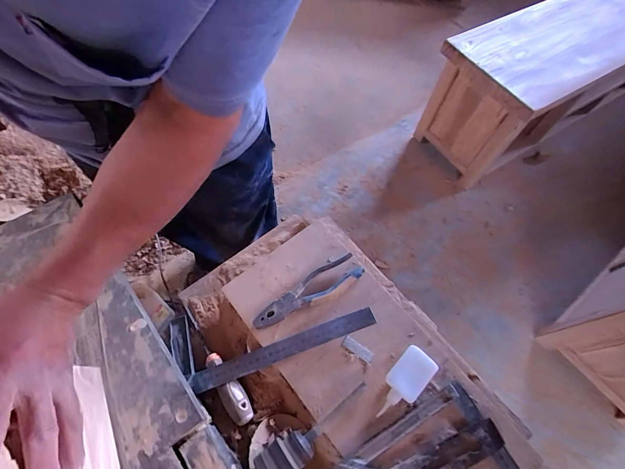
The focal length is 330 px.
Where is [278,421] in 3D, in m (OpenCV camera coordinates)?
(-0.047, 0.258, 0.458)

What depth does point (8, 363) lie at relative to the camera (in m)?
0.265

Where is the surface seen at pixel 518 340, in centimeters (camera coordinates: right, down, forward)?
(75.8, 39.0, 122.2)

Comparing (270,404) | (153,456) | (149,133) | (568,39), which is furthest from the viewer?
(568,39)

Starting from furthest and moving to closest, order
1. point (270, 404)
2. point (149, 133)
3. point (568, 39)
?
point (568, 39) > point (270, 404) > point (149, 133)

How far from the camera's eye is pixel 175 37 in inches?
8.07

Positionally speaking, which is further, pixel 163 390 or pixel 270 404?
pixel 270 404

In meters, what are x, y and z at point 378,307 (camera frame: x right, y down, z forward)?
(0.104, 0.115, 0.523)

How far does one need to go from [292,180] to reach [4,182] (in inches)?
45.11

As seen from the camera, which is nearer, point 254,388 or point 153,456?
point 153,456

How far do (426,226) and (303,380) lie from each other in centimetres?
119.1

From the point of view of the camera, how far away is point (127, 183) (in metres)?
0.307

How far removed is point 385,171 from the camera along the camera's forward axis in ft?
5.525

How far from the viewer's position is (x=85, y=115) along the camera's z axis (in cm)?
35.5

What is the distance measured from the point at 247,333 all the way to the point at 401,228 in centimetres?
108.8

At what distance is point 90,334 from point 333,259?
0.355 metres

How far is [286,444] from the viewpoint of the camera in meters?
0.409

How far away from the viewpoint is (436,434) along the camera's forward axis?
1.444 feet

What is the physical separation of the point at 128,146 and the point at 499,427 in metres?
0.555

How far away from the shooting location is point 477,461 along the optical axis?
42.5 cm

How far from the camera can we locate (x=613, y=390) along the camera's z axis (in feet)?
3.337

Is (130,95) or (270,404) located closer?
(130,95)

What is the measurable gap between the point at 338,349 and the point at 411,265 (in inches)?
37.99
